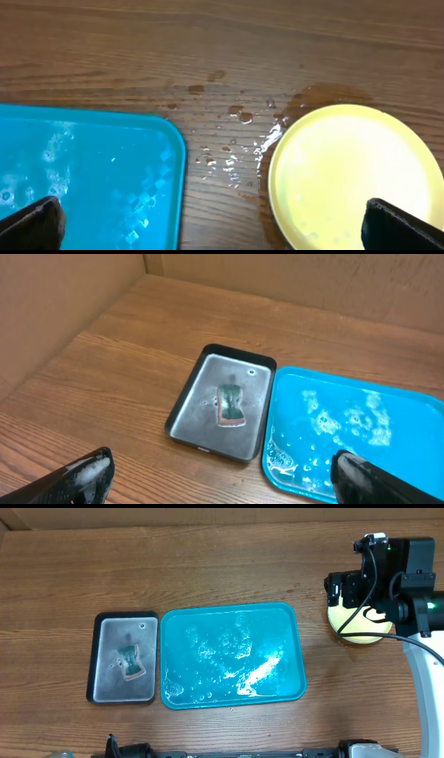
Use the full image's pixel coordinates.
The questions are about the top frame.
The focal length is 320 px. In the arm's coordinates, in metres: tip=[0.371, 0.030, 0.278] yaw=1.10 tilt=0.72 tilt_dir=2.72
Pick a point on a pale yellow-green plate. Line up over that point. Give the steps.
Pale yellow-green plate: at (356, 184)
Spot straight below the gripper: (223, 198)
Gap right in the image ≈ 0.153 m
Gap up in the image ≈ 0.017 m
Image right, in the arm's axes = (cos(yaw), sin(yaw)) = (cos(1.10), sin(1.10)) = (0.454, 0.891)
Image up, in the arm's axes = (-sin(yaw), cos(yaw)) = (-0.891, 0.454)
Move = gap right * image right + gap up * image up = 0.153 * (0.454, 0.891) + 0.017 * (-0.891, 0.454) = (0.054, 0.144) m
Target = tip + move = (0.371, 0.030) + (0.054, 0.144) = (0.425, 0.174) m
Length of the move = sqrt(0.054^2 + 0.144^2) = 0.154 m
Already lined up (within 0.02 m)? 0.154 >= 0.02, so no
